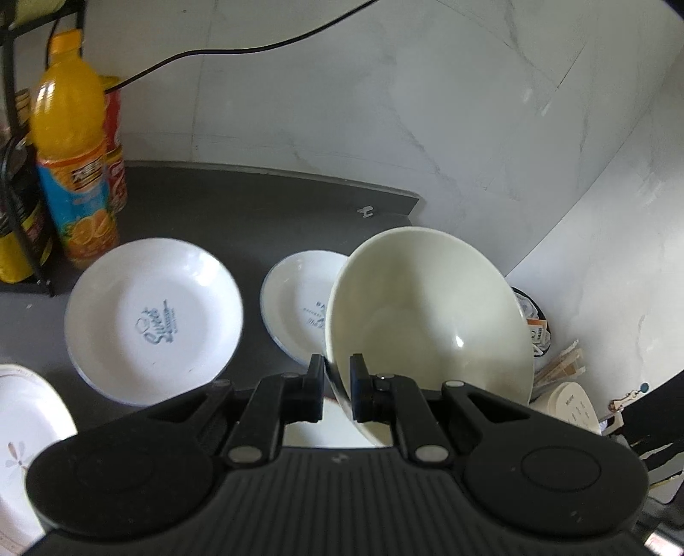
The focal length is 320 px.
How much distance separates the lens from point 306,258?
42.4 centimetres

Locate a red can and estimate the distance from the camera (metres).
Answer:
(114,141), 0.314 metres

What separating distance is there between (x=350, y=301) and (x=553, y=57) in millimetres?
586

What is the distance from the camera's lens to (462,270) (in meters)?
0.218

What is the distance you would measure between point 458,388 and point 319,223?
44.8cm

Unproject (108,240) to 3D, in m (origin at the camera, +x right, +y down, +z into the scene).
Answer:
(-0.283, -0.055, 0.314)

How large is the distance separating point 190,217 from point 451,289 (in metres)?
0.381

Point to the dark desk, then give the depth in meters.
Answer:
(240,214), 0.468 meters

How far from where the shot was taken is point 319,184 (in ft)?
1.691

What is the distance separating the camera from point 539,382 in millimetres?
736

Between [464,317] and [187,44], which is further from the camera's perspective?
[187,44]

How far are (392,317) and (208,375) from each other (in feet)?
0.629

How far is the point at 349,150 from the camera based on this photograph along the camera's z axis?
0.488 metres

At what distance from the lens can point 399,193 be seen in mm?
576

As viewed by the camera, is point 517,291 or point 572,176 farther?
point 517,291

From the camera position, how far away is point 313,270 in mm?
430

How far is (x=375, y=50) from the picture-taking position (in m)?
0.351

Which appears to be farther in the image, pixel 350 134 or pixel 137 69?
pixel 350 134

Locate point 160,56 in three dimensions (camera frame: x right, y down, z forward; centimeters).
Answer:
(-22.9, -29.3, 27.9)

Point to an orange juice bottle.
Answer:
(71, 146)
